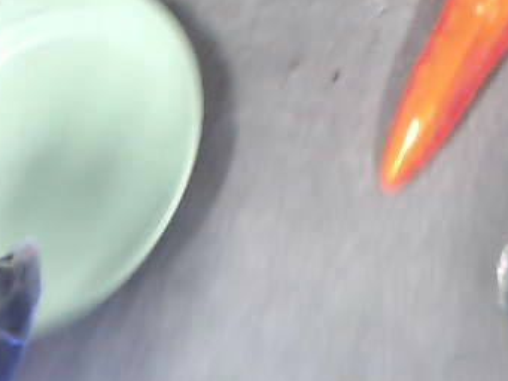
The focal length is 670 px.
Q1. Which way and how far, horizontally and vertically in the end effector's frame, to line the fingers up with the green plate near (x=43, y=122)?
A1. Left 13.3cm and down 6.1cm

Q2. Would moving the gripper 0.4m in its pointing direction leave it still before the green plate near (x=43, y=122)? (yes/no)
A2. No

